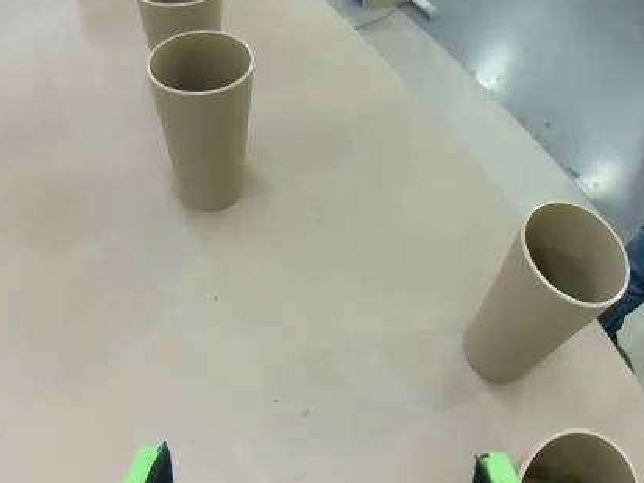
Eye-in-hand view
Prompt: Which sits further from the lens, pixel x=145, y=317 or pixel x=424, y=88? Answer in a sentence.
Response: Seen from the camera, of pixel x=424, y=88 and pixel x=145, y=317 the further one is pixel x=424, y=88.

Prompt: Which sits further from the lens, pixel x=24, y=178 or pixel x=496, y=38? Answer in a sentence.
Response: Seen from the camera, of pixel x=496, y=38 and pixel x=24, y=178 the further one is pixel x=496, y=38.

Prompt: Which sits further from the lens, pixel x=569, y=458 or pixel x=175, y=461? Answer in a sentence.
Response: Seen from the camera, of pixel x=175, y=461 and pixel x=569, y=458 the further one is pixel x=175, y=461.

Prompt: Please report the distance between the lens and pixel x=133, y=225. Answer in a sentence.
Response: Pixel x=133, y=225 sits 52.6 cm from the camera.

